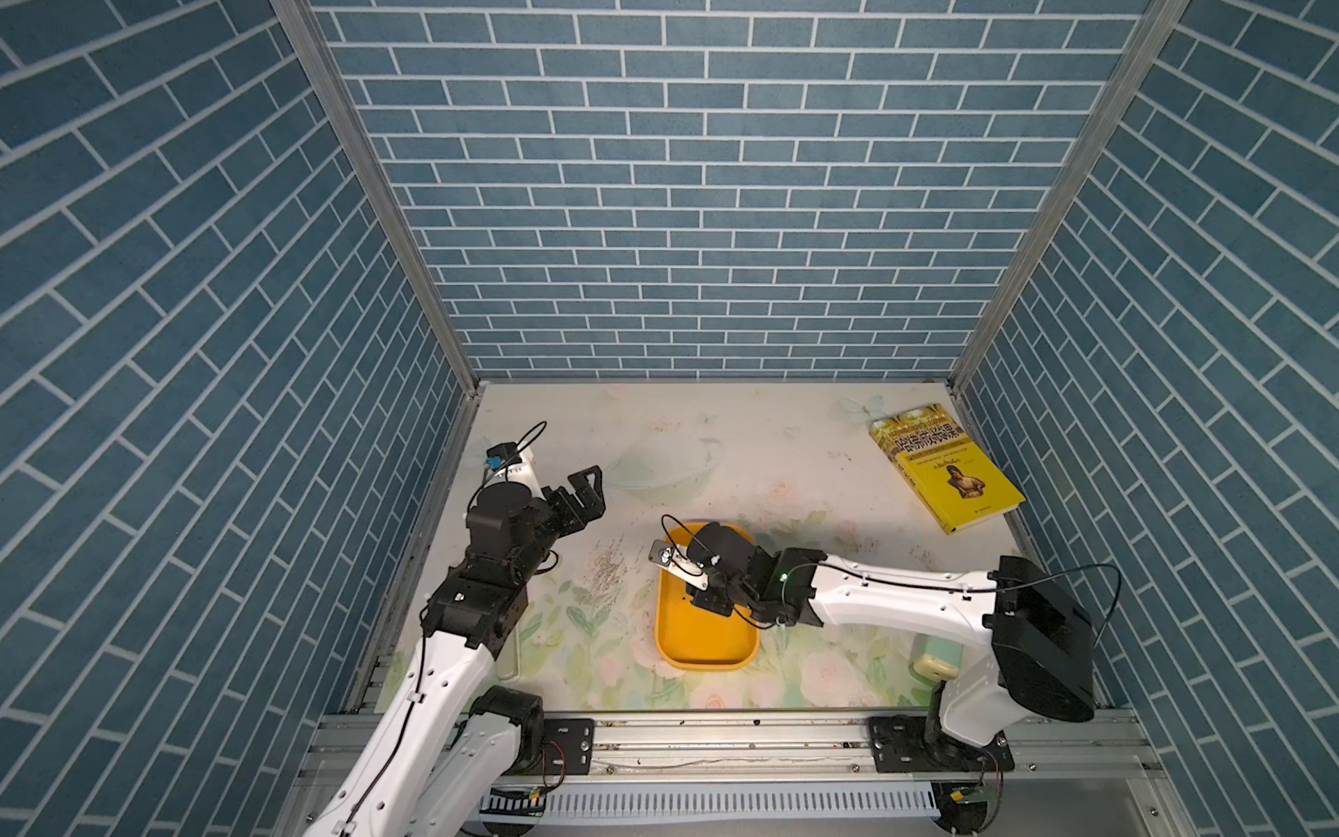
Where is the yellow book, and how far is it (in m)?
(964, 488), 1.008 m
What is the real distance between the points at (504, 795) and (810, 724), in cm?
45.6
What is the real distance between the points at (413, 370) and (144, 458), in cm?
53.6
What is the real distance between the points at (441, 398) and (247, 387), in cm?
50.0
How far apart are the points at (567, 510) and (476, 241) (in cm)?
62.1
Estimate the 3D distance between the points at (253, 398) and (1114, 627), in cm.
129.0
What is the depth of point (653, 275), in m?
1.052
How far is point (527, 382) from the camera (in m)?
1.266
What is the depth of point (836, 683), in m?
0.816
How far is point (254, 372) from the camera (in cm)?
65.6
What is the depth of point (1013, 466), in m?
1.082
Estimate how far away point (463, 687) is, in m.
0.485
